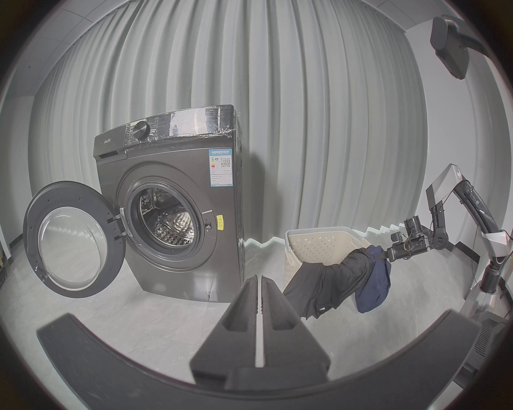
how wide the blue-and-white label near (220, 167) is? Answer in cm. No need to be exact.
7 cm
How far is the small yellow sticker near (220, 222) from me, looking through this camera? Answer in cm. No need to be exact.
Estimated at 45 cm.
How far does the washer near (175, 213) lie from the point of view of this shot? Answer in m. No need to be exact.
0.76 m.
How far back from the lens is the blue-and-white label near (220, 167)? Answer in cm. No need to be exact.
Roughly 39 cm from the viewpoint.
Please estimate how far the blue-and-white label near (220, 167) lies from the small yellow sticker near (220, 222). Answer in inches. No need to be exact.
That's roughly 7 in.
